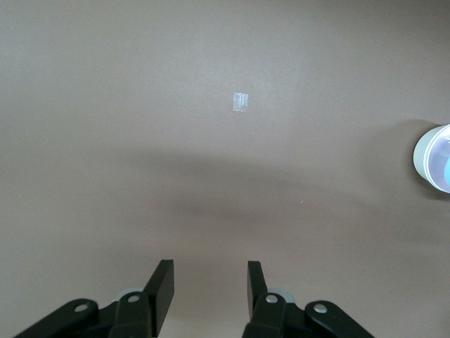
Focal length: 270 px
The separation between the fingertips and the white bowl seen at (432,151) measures 45.0 cm.
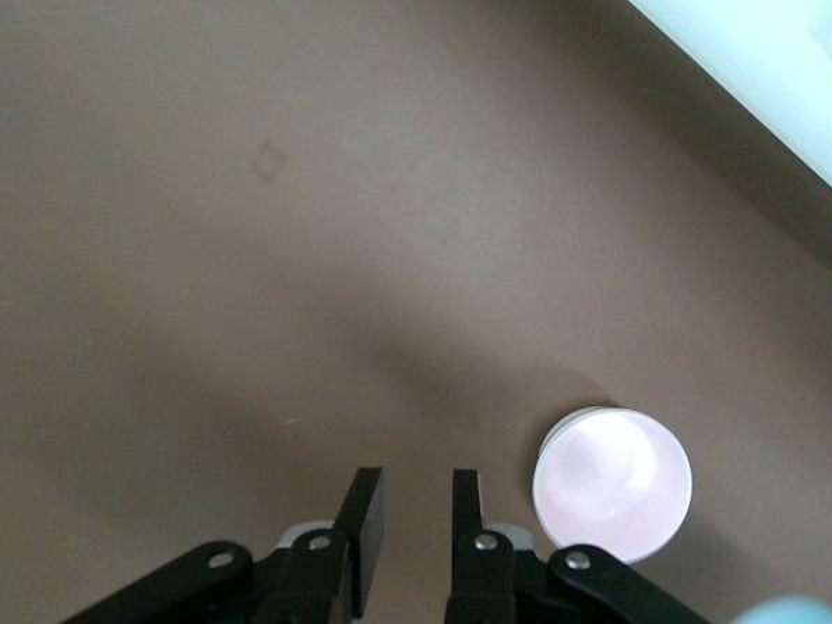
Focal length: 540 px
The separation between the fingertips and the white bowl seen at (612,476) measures 32.6 cm.
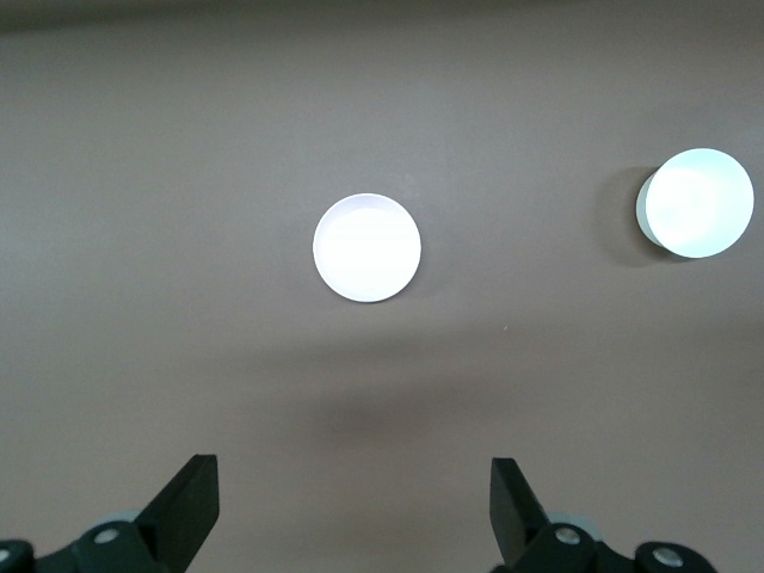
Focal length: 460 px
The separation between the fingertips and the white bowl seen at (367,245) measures 40.2 cm.
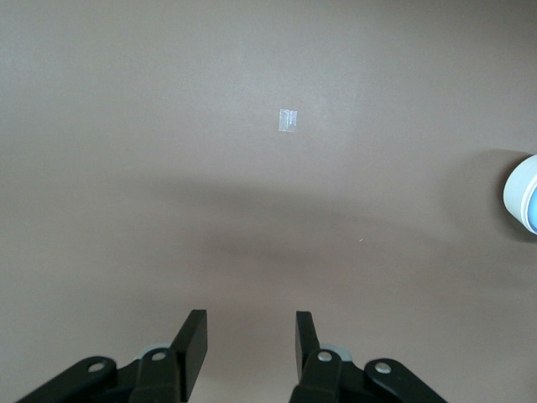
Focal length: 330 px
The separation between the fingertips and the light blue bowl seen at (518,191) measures 44.1 cm.
